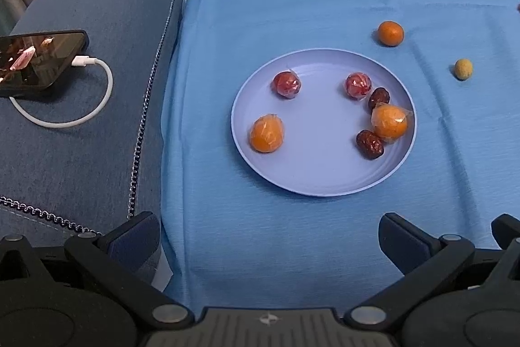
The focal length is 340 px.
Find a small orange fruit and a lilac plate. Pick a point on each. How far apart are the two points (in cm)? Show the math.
Small orange fruit: pixel (390, 34), depth ≈ 43.4 cm
Lilac plate: pixel (317, 161), depth ≈ 35.0 cm
Difference in the image plane ≈ 20.3 cm
Depth difference = 43.4 - 35.0 = 8.4 cm
Straight-line distance = √(difference in the image plane² + depth difference²) = √(20.3² + 8.4²) = 22.0 cm
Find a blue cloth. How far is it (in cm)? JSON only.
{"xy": [512, 138], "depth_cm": 32.9}
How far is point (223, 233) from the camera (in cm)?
31.6
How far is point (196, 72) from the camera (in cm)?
44.2
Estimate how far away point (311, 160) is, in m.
0.35
